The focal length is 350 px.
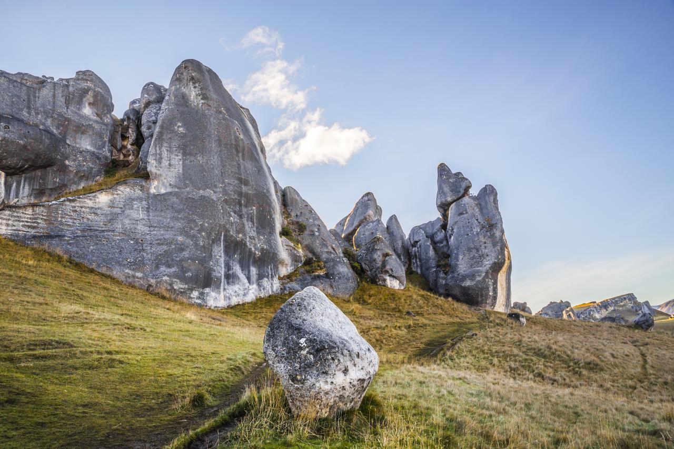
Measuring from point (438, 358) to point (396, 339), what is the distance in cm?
551

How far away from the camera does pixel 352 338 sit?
734 cm

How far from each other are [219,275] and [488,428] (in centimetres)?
2162

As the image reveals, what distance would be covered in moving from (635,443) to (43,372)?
1187cm

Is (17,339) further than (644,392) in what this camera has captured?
No

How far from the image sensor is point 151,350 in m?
10.9

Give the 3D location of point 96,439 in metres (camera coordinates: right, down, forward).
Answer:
(-3.77, 3.38, 5.56)

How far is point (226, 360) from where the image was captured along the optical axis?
11.6m

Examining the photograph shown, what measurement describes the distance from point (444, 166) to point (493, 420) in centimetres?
4739

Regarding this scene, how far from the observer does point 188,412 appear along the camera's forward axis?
23.6ft

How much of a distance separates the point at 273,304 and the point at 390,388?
19.0m

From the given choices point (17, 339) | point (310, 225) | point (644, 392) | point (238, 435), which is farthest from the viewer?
point (310, 225)

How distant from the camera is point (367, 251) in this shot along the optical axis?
4322 cm

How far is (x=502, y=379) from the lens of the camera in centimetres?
1384

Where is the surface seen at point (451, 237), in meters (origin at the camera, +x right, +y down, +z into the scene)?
(15.14, 1.75, 47.12)

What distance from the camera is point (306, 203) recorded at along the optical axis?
41.3m

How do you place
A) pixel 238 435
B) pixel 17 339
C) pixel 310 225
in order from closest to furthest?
1. pixel 238 435
2. pixel 17 339
3. pixel 310 225

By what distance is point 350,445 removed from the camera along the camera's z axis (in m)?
5.44

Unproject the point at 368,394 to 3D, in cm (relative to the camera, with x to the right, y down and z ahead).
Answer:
(68, 370, 773)

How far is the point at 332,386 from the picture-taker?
251 inches

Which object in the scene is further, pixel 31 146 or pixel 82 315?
pixel 31 146

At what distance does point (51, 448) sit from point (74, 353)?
4654mm

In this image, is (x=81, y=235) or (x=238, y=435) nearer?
(x=238, y=435)
